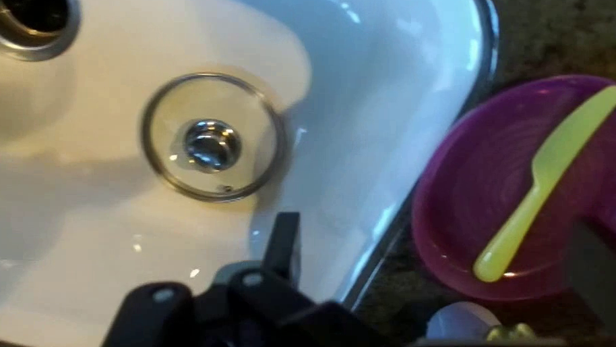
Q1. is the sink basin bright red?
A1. no, it's white

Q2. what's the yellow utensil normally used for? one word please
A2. cutting

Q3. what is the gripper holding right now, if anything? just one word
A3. nothing

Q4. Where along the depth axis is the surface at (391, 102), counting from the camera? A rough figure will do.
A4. Around 44 cm

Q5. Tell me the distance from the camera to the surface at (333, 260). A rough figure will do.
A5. Around 45 cm

